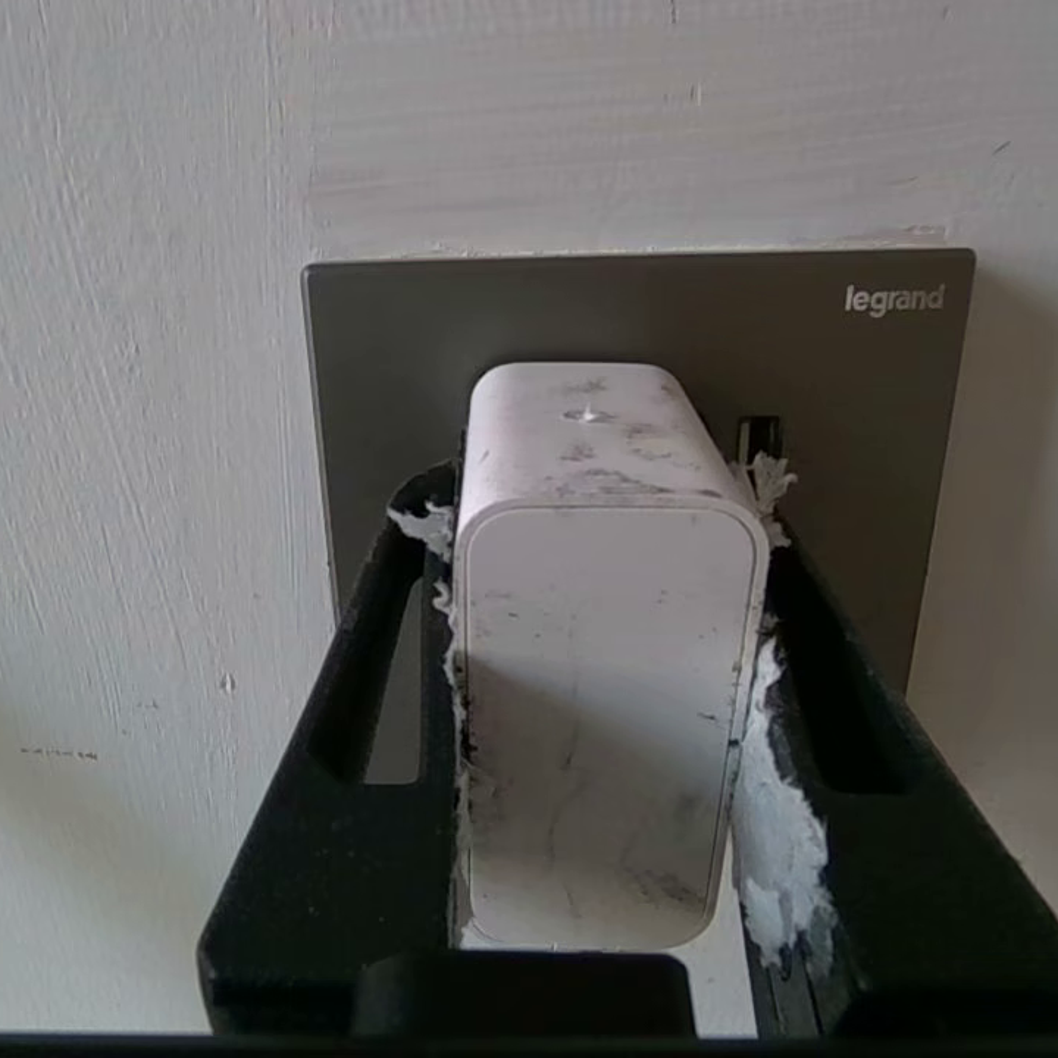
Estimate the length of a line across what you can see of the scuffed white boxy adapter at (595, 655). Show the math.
True size ≈ 3.1 cm
Edge pixels: (459, 648), (752, 664)
Apparent size = √((752 − 459)² + (664 − 648)²) = 293 px
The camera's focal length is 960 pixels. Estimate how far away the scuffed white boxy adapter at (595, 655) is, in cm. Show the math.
Distance = focal length × true size / apparent size = 960 × 3.1 / 293 = 10.2 cm
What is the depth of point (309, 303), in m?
0.14
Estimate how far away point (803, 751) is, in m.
0.09
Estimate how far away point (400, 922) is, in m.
0.07
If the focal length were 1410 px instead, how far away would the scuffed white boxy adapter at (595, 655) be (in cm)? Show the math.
Distance = focal length × true size / apparent size = 1410 × 3.1 / 293 = 14.9 cm
